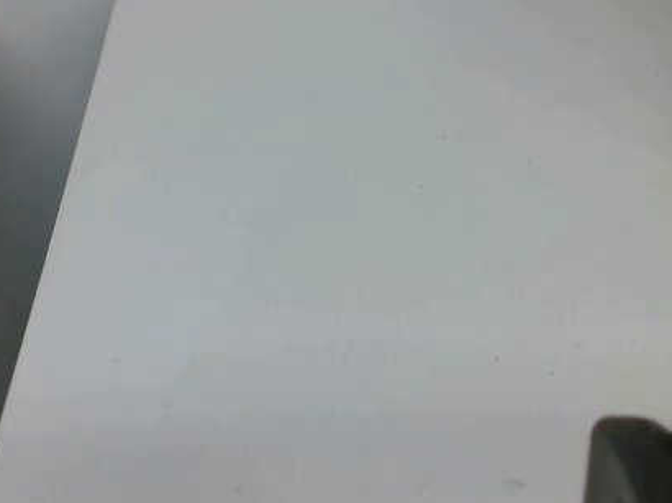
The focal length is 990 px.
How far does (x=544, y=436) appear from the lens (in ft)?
0.986

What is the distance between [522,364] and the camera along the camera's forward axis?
32.1 centimetres

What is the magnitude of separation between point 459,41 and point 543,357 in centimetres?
19.8

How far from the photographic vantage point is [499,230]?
1.215ft

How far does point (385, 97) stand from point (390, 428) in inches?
7.09

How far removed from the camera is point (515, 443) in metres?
0.298

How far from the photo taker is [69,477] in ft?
0.917

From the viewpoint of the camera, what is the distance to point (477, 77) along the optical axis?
17.61 inches

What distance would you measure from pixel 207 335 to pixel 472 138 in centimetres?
15.2

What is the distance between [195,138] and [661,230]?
184mm

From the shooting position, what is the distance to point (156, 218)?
367 mm

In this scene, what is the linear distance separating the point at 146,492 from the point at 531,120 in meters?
0.234

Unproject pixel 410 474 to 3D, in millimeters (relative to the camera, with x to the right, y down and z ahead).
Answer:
(21, 64, 288)

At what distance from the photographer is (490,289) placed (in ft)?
1.137

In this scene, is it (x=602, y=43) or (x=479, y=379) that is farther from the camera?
(x=602, y=43)

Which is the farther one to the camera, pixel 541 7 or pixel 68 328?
pixel 541 7

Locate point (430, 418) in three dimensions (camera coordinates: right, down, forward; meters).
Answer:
(0.028, 0.051, 0.303)

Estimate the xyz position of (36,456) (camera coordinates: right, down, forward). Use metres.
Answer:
(-0.087, 0.059, 0.284)

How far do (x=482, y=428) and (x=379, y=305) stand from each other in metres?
0.058

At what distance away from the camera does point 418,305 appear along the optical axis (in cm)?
34.0

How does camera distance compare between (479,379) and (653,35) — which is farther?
(653,35)
